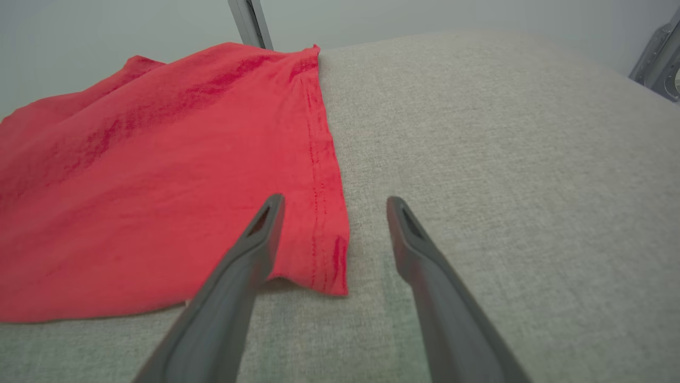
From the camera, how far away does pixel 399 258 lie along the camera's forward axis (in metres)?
0.086

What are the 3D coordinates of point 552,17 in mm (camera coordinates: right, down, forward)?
(484, -386, 564)

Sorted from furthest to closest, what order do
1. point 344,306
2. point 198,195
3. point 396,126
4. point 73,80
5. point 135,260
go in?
point 73,80
point 396,126
point 198,195
point 135,260
point 344,306

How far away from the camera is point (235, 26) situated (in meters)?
0.558

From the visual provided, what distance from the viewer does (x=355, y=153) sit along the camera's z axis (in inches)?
6.76

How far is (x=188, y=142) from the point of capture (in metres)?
0.199

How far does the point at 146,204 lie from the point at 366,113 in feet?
0.535

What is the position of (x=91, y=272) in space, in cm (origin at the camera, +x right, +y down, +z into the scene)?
(-13.2, 4.5, 13.2)

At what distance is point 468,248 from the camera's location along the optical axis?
122 millimetres

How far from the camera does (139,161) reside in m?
0.188

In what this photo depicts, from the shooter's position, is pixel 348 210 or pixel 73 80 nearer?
pixel 348 210

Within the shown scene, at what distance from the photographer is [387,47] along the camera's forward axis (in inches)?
12.08

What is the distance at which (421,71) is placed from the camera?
245 mm

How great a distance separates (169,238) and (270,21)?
1.882ft

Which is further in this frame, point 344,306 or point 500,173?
point 500,173

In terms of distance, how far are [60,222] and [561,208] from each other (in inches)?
11.33

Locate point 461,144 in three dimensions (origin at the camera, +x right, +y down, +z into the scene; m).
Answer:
(0.079, -0.028, 0.167)

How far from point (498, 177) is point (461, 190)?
0.024m

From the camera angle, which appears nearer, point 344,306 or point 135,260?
point 344,306

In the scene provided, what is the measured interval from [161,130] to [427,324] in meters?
0.245

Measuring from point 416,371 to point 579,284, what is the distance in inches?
3.04

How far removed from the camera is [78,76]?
1.963 ft

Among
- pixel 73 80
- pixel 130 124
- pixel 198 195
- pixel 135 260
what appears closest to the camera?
pixel 135 260
